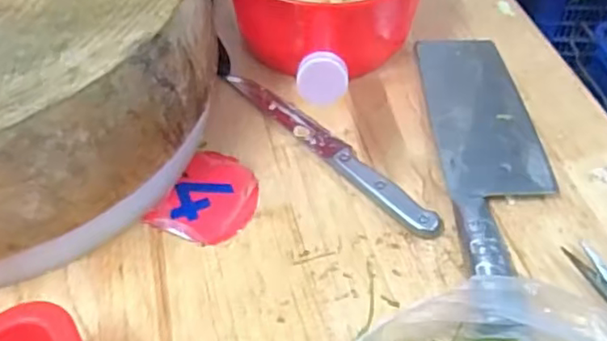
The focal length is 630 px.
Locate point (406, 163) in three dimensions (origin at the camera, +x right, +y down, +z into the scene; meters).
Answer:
(0.089, -0.006, 0.541)

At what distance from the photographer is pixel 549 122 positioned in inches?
22.23

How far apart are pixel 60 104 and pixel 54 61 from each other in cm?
3.7

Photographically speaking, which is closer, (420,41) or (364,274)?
(364,274)

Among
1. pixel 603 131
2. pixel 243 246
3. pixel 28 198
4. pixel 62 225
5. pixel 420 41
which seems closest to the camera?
pixel 28 198

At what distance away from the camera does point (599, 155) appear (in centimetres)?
54.5

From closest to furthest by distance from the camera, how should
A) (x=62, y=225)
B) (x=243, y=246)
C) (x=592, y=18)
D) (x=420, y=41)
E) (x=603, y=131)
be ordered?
(x=62, y=225) < (x=243, y=246) < (x=603, y=131) < (x=420, y=41) < (x=592, y=18)

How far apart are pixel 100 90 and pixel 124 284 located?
6.14 inches

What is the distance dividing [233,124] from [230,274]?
5.99 inches

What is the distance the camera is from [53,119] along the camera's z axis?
1.230 feet

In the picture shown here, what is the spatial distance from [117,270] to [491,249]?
0.910 feet

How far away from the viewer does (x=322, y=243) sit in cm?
48.8

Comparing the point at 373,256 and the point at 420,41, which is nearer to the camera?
the point at 373,256

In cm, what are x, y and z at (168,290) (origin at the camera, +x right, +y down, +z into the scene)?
(-9.9, 8.8, 46.5)

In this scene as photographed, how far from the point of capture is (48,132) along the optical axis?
1.240 ft

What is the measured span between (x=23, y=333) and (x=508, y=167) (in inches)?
14.95

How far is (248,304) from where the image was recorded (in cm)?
45.8

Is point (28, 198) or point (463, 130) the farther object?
point (463, 130)

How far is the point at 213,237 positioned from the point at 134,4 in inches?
7.27

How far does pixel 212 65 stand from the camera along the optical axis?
20.85 inches

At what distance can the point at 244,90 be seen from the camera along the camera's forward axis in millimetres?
591

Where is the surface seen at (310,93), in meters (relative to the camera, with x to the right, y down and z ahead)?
(0.005, -0.053, 0.426)

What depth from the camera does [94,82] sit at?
380mm
